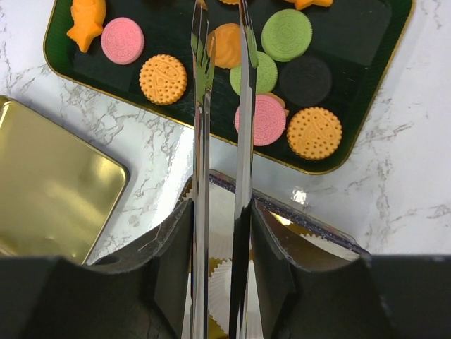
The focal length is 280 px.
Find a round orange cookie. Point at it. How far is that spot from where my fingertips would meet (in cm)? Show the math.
Where the fingertips would meet: pixel (220, 208), depth ≈ 14.9 cm
Round orange cookie: pixel (163, 80), depth ≈ 26.5 cm
Ahead = object depth − fingertip depth = 26.5 − 14.9 = 11.6 cm
Right of the fingertips ≈ -5.6 cm
Down from the fingertips ≈ -10.7 cm
Distance = √(ahead² + right² + down²) = √(11.6² + (-5.6)² + (-10.7)²) = 16.7 cm
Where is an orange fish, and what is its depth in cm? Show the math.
Location: (88, 13)
Edge pixels: (74, 23), (102, 27)
Size in pixels = √((102 − 74)² + (27 − 23)²) = 28 px
Real size ≈ 2.9 cm
Distance = focal length × real size ÷ size in pixels = 280 × 2.9 ÷ 28 = 29.0 cm
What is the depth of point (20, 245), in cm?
31.9
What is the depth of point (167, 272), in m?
0.080
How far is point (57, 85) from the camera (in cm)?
30.0
